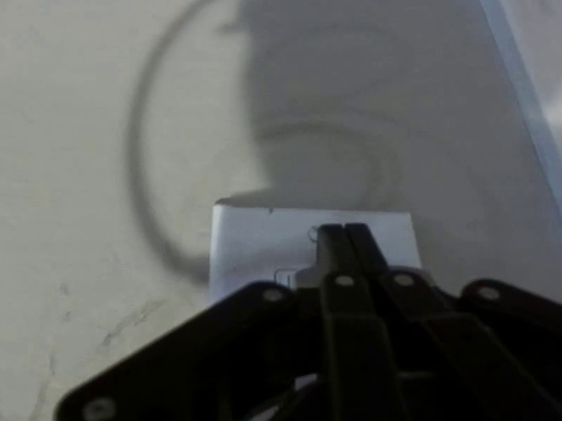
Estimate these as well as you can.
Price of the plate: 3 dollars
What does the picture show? A black gripper reaches over a white, square-edged object on a pale surface with shadows across it.
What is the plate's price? The plate's price is 3 dollars.
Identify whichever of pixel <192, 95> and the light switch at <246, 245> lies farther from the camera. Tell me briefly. Pixel <192, 95> lies farther out.
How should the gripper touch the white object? Gently, with closed fingertips
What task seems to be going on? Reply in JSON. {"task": "reaching a gripper to a white object, perhaps to press a switch"}
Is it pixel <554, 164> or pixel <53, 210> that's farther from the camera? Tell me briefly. The more distant is pixel <554, 164>.
